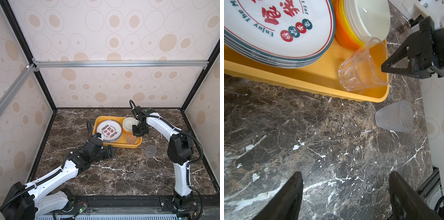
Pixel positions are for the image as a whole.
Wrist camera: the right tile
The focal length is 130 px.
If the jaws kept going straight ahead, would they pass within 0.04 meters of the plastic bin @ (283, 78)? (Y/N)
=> N
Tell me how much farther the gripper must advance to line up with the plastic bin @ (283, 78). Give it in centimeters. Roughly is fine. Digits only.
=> 9
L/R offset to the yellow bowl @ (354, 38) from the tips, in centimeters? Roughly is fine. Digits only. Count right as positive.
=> +2
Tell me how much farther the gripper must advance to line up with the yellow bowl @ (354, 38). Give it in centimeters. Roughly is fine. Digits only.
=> 22
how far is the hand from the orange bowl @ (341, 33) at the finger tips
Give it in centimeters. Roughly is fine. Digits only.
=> 25
